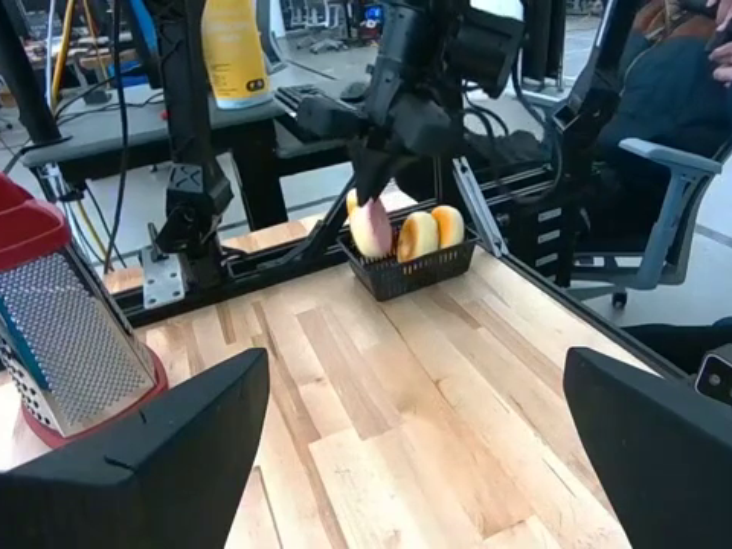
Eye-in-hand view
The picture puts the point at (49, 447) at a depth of 45.2 cm.
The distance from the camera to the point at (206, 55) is 88.7 cm.
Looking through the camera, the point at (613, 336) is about 49.3 cm away.
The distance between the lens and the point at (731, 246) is 199.3 cm.
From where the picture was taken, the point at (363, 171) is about 52.8 cm away.
